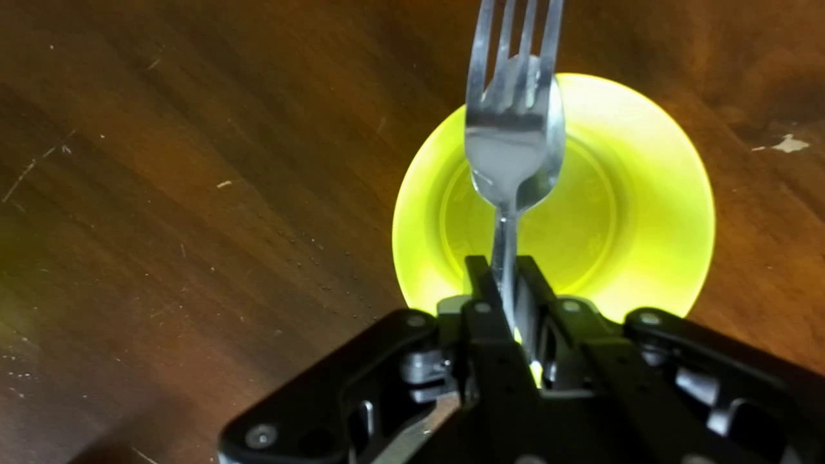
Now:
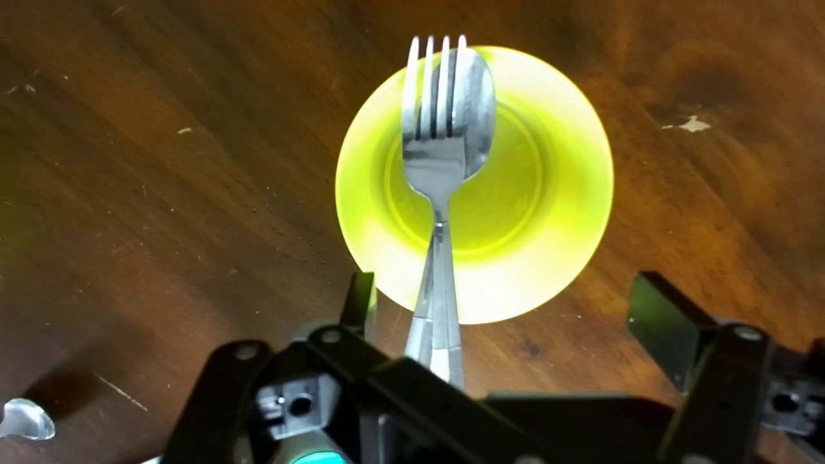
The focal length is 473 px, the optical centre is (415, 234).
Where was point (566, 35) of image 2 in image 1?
[635, 55]
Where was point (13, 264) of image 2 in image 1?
[49, 334]
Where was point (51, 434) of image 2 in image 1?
out of view
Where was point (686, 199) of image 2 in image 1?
[785, 228]
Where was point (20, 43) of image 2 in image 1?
[57, 104]
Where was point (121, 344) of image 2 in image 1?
[160, 415]
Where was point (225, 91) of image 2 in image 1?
[266, 140]
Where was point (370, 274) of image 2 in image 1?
moved
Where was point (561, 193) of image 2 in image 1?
[641, 229]
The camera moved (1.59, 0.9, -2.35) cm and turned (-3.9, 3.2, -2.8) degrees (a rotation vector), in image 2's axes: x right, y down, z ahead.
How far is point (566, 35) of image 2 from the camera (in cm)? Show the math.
Match in image 1: (635, 55)
Lens distortion: small
Without the rotation = (635, 55) rotated by (3.9, -3.2, 2.8) degrees = (618, 33)
Parallax in x = 618 - 566 = 52 px
Pixels from centre = 618 - 415 = 203 px
Depth = (focal length · move right - pixels from centre · move ahead) / parallax = (473 · 1.59 - 203 · (-2.35)) / 52 = (752.07 - (-477.05)) / 52 = 1229.12 / 52 = 23.6 cm
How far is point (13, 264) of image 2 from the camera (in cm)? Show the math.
Match in image 1: (49, 334)
Lens distortion: small
Without the rotation = (49, 334) rotated by (3.9, -3.2, 2.8) degrees = (5, 285)
Parallax in y = 285 - 264 = 21 px
Pixels from centre = 285 - 234 = 51 px
Depth = (focal length · move down - pixels from centre · move ahead) / parallax = (473 · 0.9 - 51 · (-2.35)) / 21 = (425.7 - (-119.85)) / 21 = 545.55 / 21 = 26.0 cm
